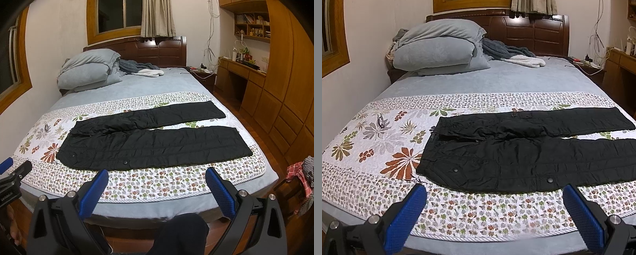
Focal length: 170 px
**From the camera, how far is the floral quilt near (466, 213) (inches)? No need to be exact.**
15

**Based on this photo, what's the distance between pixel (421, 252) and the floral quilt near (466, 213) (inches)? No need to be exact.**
6

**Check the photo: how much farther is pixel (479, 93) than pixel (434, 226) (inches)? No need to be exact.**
25

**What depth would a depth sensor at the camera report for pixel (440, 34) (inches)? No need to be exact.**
46

